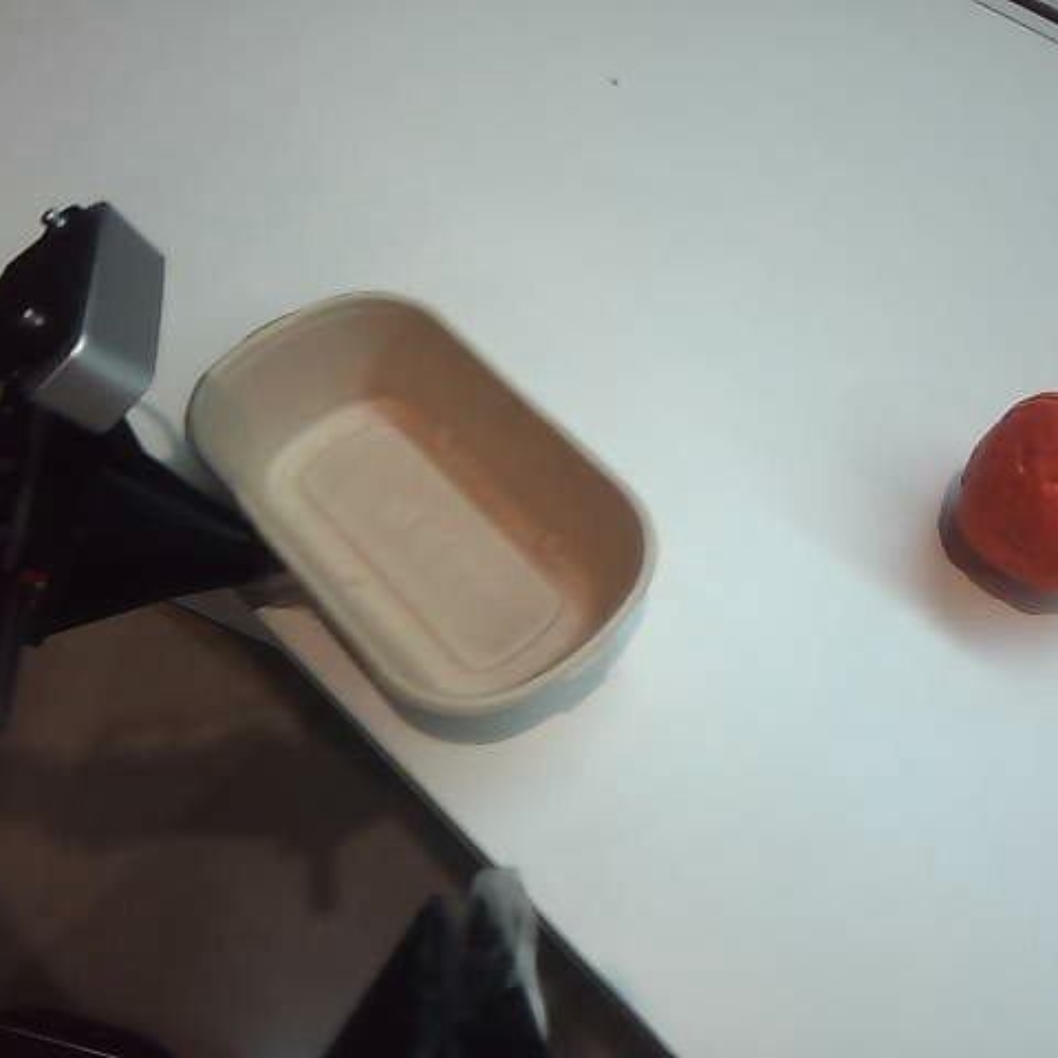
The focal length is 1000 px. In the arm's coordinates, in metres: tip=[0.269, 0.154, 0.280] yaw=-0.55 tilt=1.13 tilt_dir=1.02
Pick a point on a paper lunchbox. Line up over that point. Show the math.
Paper lunchbox: at (613, 514)
Spot straight below the gripper: below the image
Gap right in the image: about 0.029 m
Gap up in the image: about 0.194 m
Image right, in the arm's axes = (cos(yaw), sin(yaw)) = (cos(-0.55), sin(-0.55)) = (0.853, -0.523)
Image up, in the arm's axes = (-sin(yaw), cos(yaw)) = (0.523, 0.853)
Move = gap right * image right + gap up * image up = 0.029 * (0.853, -0.523) + 0.194 * (0.523, 0.853) = (0.126, 0.150) m
Target = tip + move = (0.269, 0.154) + (0.126, 0.150) = (0.395, 0.304) m
Length of the move = sqrt(0.126^2 + 0.150^2) = 0.196 m
Lined up before moving (within 0.02 m)? 0.196 >= 0.02, so no
